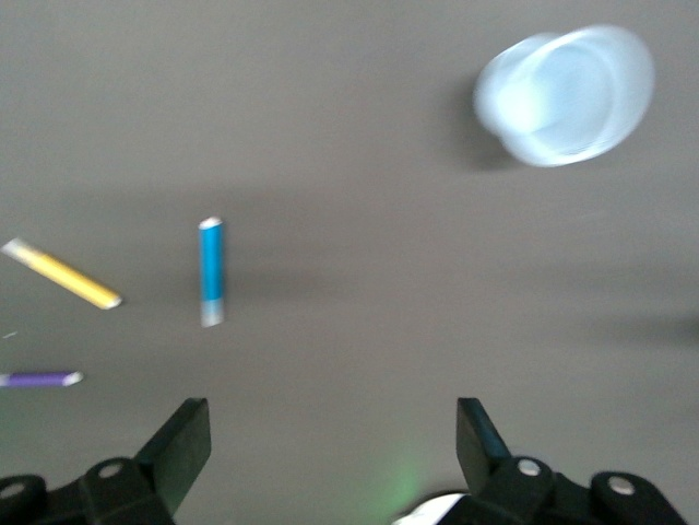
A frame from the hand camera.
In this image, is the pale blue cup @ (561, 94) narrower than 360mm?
Yes
